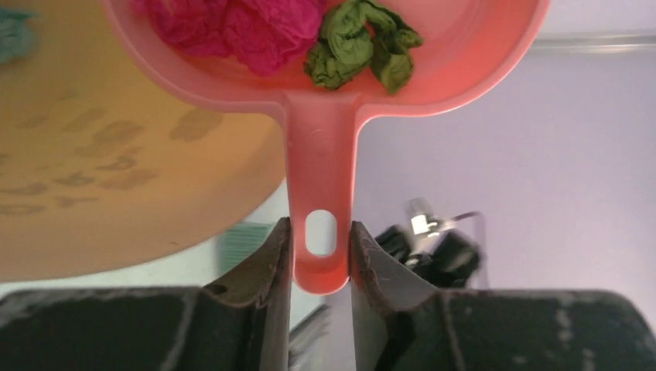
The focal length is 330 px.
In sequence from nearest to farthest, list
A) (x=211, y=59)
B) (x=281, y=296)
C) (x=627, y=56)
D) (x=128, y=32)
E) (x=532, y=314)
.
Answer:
1. (x=532, y=314)
2. (x=281, y=296)
3. (x=128, y=32)
4. (x=211, y=59)
5. (x=627, y=56)

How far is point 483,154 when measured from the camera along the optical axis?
30.82 inches

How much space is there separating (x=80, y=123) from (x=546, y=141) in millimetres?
829

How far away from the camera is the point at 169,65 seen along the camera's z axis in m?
0.12

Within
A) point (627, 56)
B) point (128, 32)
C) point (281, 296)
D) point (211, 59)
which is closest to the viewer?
point (281, 296)

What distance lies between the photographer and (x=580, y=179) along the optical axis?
71.3 centimetres

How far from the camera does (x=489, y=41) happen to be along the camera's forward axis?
4.54 inches

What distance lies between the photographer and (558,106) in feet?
2.36

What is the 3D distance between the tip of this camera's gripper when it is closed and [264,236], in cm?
45.7

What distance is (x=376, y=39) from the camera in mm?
123

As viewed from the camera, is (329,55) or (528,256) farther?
(528,256)

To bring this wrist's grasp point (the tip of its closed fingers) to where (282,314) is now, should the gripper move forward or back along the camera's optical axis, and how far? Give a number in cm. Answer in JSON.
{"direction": "back", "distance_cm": 6.0}

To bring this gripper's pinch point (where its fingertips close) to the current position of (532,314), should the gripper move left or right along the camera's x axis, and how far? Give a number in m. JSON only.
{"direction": "right", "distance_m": 0.022}

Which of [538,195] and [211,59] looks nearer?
[211,59]

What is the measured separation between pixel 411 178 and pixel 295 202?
0.75m

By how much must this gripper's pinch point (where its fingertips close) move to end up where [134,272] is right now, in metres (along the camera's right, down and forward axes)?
(-0.210, 0.075, 0.209)

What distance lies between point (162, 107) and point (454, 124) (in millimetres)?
733

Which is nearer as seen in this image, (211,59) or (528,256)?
(211,59)

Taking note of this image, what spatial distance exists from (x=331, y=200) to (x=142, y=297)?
0.318 feet

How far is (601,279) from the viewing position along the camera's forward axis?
711mm

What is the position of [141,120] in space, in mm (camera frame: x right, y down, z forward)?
(-110, -39, 194)

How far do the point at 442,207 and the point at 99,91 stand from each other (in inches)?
29.75

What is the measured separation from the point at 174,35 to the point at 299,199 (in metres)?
0.08

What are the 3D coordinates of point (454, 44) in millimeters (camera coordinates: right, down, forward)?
(47, -53, 124)

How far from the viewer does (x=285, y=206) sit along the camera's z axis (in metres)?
0.65

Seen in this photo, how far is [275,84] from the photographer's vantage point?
0.420ft

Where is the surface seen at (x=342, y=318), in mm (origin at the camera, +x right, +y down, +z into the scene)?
(36, 377, 954)
